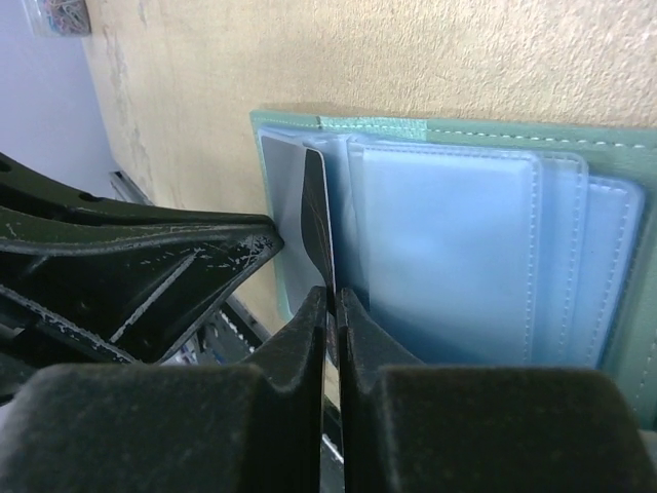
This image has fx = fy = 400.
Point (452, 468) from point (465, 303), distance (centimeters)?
approx 8.8 cm
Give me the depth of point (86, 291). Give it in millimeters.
158 mm or so.
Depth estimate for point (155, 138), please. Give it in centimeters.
34.8 cm or so.
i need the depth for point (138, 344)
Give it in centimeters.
Looks like 17.1 cm.
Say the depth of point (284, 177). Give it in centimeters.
That's 16.7 cm.
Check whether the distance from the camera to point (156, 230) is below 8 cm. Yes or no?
no
